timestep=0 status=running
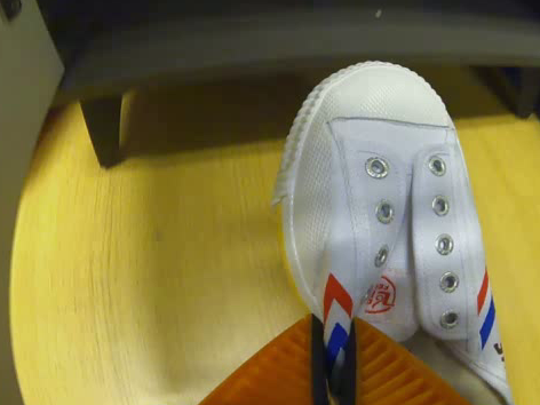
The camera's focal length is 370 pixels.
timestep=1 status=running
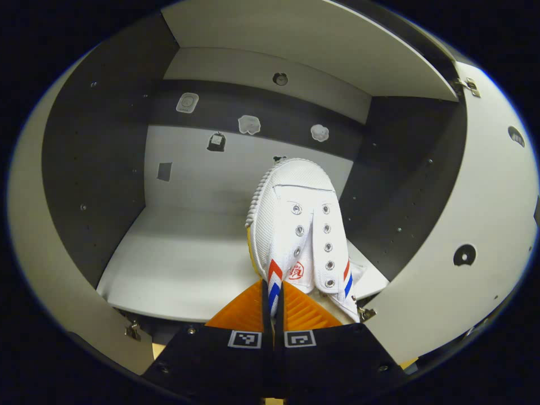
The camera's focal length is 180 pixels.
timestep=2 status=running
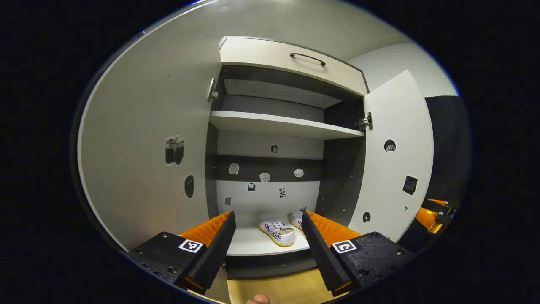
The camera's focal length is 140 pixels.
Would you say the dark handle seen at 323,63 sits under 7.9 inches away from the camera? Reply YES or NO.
NO.
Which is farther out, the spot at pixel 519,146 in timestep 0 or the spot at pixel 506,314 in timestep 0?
The spot at pixel 519,146 in timestep 0.
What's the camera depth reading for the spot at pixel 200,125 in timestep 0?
11.7 inches.
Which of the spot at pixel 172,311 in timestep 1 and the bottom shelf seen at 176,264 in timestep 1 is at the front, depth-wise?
The spot at pixel 172,311 in timestep 1.
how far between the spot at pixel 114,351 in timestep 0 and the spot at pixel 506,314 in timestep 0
9.9 inches.
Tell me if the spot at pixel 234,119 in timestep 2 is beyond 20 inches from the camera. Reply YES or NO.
NO.
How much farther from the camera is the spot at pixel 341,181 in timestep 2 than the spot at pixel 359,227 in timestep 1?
4.5 inches.
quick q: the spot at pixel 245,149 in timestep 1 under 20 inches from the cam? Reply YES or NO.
YES.
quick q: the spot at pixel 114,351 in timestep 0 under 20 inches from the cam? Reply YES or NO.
YES.
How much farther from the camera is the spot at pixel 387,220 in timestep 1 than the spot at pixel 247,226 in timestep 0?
2.1 inches.
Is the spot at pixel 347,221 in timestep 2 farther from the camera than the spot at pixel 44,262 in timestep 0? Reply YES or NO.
YES.
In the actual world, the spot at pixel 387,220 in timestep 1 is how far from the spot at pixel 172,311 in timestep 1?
15.4 inches.
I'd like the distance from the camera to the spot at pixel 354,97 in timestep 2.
14.4 inches.
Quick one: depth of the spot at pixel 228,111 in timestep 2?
11.3 inches.
